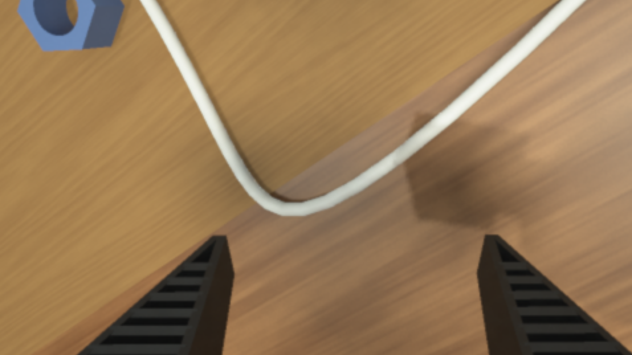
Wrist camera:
How far must you still advance to be level with the nut (millimeters)? Return JSON.
=> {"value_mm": 119}
How far must the jaws travel forward to reach the level of the spot at x=9, y=72 (millimeters)? Return JSON.
=> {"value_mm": 122}
How far left or right should I steer the arm to line up with the nut (millimeters)? Return JSON. Use signs: + is right.
=> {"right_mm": -124}
How far are the tips of the gripper jaws from the spot at x=236, y=43 (millimeters)? Return JSON.
=> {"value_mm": 112}
